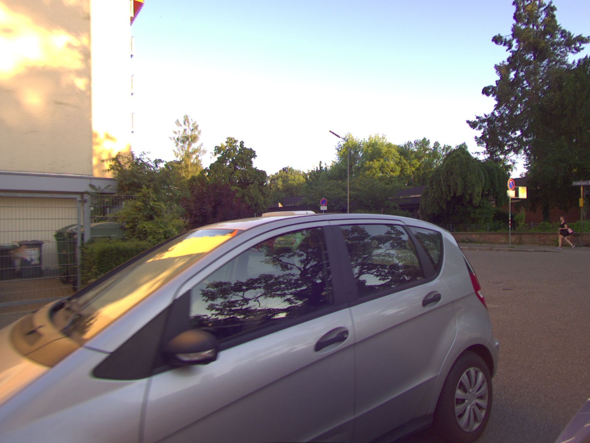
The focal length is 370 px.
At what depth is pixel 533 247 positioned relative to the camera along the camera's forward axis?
18212 millimetres

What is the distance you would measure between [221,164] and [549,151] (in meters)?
37.0

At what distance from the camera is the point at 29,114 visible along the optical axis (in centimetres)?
1140

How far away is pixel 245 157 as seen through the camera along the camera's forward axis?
49589mm

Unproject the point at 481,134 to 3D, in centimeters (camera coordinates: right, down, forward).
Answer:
(1588, -709, 3056)

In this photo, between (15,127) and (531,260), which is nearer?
(15,127)

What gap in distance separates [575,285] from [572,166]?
69.9 ft

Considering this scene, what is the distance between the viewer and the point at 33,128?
37.5 ft

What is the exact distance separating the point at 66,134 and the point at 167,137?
5991 centimetres

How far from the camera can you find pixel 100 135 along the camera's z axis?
25498mm

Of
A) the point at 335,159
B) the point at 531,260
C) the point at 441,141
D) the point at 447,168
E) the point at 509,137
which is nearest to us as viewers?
the point at 531,260

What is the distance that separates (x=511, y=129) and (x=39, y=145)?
3585 cm

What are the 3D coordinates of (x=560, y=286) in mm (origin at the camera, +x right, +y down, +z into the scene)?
(6034, 1423, 8147)

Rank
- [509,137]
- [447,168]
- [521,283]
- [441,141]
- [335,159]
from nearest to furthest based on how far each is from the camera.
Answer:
[521,283]
[447,168]
[509,137]
[441,141]
[335,159]

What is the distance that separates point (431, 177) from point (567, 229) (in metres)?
9.41

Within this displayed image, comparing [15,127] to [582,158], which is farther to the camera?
[582,158]

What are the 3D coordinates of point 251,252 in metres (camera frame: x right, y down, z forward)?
(-0.36, 0.25, 3.05)

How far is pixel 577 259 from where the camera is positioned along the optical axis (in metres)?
13.1

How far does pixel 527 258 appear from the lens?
45.7 ft

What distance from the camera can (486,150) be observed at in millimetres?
31301

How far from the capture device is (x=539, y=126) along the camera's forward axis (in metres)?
25.0

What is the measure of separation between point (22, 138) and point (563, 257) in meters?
19.0

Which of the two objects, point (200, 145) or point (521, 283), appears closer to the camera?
point (521, 283)
